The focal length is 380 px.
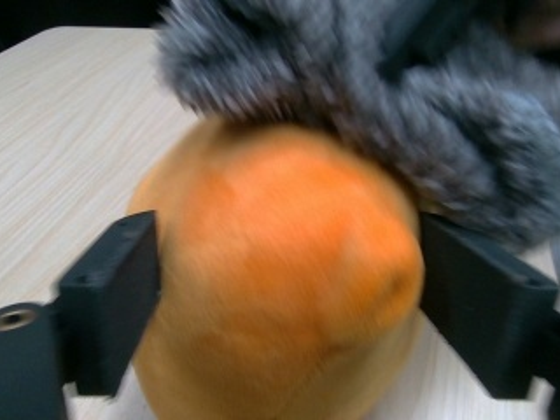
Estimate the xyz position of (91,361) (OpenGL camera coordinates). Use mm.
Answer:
(-32, -26, -62)

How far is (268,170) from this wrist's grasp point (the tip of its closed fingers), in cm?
2.7

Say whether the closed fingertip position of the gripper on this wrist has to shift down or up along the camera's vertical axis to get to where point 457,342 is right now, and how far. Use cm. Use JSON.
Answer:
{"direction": "down", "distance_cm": 2.1}

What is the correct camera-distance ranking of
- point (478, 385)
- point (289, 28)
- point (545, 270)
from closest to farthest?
1. point (289, 28)
2. point (478, 385)
3. point (545, 270)

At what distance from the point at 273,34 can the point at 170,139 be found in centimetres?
23.6

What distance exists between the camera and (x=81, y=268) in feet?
0.214

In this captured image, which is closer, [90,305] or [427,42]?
[90,305]

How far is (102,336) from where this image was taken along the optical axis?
0.202 feet

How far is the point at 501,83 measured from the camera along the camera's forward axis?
10.5cm

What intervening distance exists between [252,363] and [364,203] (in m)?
0.040

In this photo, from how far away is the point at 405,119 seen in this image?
0.094m

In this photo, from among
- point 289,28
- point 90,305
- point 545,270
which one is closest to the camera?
point 90,305

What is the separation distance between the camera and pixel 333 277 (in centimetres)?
7.3

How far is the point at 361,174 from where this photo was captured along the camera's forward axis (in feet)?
0.317

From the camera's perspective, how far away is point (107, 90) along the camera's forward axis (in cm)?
37.9

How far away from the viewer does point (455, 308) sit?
3.30 inches

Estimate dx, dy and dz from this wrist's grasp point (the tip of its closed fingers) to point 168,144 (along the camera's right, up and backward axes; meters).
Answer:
(-0.091, 0.061, -0.188)

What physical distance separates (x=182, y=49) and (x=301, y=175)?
0.041 meters

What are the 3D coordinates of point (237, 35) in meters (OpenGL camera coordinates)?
(-0.010, 0.041, -0.089)

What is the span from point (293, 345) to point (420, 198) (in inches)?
1.83

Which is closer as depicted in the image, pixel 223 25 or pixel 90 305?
pixel 90 305

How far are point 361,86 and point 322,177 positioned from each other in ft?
0.078

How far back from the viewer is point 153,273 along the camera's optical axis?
3.28 inches

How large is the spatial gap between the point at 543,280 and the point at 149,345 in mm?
84

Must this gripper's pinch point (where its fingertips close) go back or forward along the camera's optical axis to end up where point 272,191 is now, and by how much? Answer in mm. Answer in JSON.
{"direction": "back", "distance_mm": 37}

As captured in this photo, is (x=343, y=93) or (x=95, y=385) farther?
(x=343, y=93)

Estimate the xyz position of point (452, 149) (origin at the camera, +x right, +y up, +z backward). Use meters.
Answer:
(0.042, 0.015, -0.095)
